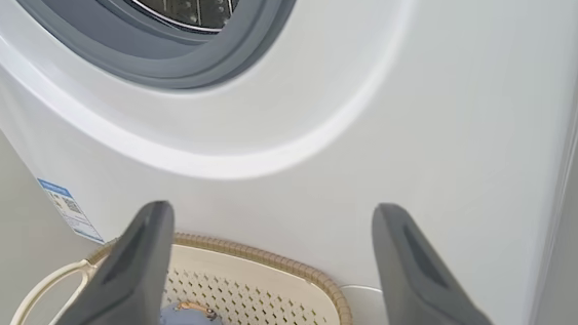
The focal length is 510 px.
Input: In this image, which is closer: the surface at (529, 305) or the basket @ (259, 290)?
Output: the surface at (529, 305)
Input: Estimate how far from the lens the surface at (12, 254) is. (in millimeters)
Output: roughly 741 millimeters
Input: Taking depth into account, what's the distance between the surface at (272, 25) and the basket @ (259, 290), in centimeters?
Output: roughly 27.2 centimeters
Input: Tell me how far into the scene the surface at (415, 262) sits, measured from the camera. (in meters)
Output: roughly 0.089 meters
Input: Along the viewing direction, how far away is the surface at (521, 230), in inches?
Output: roughly 11.9 inches
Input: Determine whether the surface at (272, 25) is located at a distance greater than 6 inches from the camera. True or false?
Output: true
